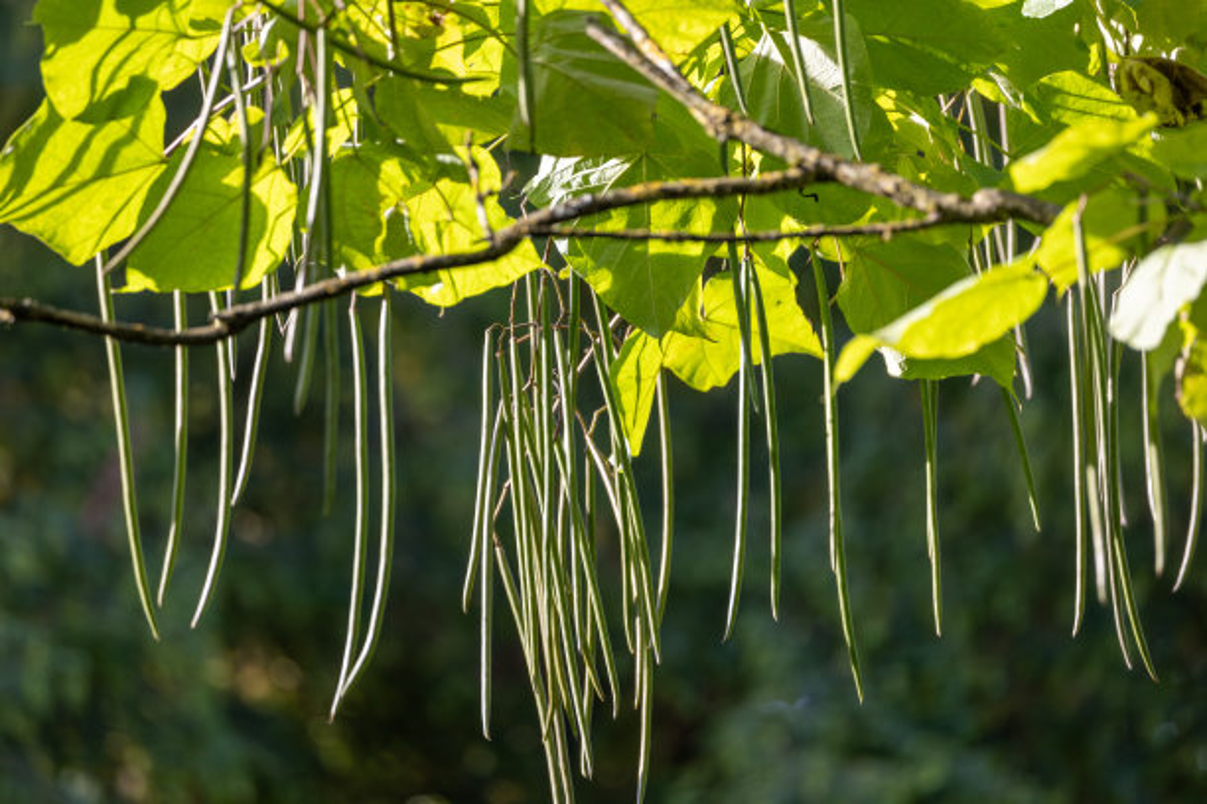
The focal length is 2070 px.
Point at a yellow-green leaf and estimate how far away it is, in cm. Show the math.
Position in the image: (215, 229)
Endpoints: (127, 288), (288, 180)
Span in pixels = √((288 − 127)² + (288 − 180)²) = 194 px
Physical span ≈ 16.5 cm
Depth = focal length × physical span / span in pixels = 2070 × 16.5 / 194 = 176.1 cm
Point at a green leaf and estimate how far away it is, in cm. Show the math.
Position in the image: (651, 261)
Endpoints: (630, 322), (673, 119)
Span in pixels = √((673 − 630)² + (322 − 119)²) = 208 px
Physical span ≈ 17.6 cm
Depth = focal length × physical span / span in pixels = 2070 × 17.6 / 208 = 175.2 cm
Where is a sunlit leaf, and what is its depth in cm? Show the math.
Position in the image: (955, 322)
Endpoints: (837, 371), (1046, 286)
Span in pixels = √((1046 − 837)² + (371 − 286)²) = 226 px
Physical span ≈ 14.5 cm
Depth = focal length × physical span / span in pixels = 2070 × 14.5 / 226 = 132.8 cm
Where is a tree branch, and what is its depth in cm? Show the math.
Position in the image: (746, 235)
Endpoints: (533, 235), (947, 223)
Span in pixels = √((947 − 533)² + (235 − 223)²) = 414 px
Physical span ≈ 26.8 cm
Depth = focal length × physical span / span in pixels = 2070 × 26.8 / 414 = 134.0 cm
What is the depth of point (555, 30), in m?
1.612
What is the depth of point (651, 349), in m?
1.907
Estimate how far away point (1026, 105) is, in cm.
186.7
